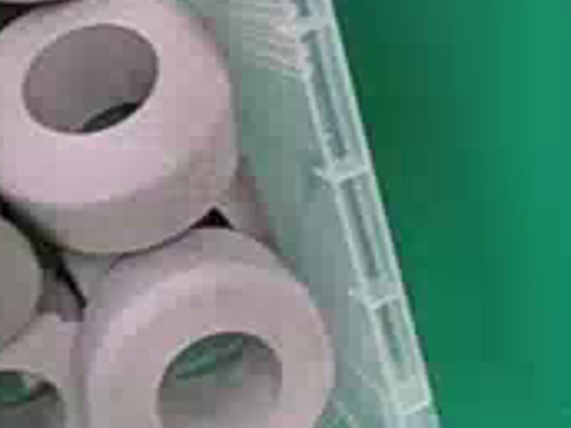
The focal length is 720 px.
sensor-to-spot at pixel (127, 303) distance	10.1 inches
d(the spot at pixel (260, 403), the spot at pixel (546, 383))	10.6 inches
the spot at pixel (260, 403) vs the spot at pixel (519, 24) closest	The spot at pixel (260, 403)
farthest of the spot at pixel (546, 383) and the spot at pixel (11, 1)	The spot at pixel (546, 383)
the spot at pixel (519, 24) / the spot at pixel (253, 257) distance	8.7 inches
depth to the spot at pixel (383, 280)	9.5 inches
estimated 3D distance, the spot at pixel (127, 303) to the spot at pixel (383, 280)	3.6 inches
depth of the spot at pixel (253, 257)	10.9 inches
